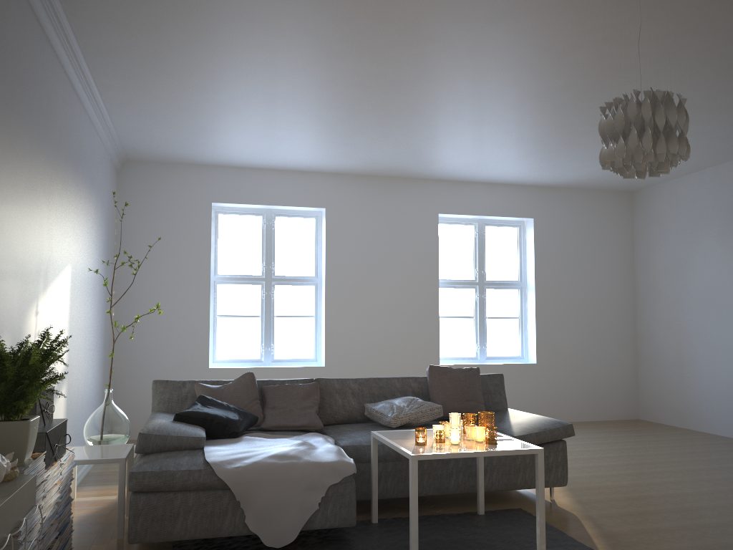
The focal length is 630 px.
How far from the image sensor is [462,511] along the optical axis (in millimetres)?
3769

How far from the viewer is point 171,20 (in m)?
3.52

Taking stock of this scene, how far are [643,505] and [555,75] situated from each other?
2.83 m

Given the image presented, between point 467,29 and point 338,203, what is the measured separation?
3.49 m

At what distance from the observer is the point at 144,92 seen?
4.58m

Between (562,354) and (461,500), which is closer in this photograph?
(461,500)

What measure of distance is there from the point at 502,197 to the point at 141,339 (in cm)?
430

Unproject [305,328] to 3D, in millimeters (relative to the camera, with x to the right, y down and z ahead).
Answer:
(-676, 478, 7013)

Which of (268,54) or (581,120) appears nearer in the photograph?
(268,54)

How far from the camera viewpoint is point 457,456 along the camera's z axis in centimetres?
295

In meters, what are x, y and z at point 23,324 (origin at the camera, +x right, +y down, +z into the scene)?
(-1.69, 0.20, 3.13)

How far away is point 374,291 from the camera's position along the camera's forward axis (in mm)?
6979

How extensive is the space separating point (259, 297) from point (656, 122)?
5025mm

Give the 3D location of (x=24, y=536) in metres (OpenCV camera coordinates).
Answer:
(-1.22, 0.90, 2.26)

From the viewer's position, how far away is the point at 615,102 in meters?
2.67

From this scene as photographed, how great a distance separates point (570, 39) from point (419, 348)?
13.1 ft

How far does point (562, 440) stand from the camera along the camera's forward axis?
4015mm

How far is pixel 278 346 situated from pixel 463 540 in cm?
402

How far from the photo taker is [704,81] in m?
4.39

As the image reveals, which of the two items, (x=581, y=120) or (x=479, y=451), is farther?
(x=581, y=120)

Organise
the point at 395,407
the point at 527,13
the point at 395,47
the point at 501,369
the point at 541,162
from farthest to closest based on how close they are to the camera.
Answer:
the point at 501,369
the point at 541,162
the point at 395,407
the point at 395,47
the point at 527,13

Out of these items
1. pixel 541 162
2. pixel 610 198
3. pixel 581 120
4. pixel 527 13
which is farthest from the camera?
pixel 610 198

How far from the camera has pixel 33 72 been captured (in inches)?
127
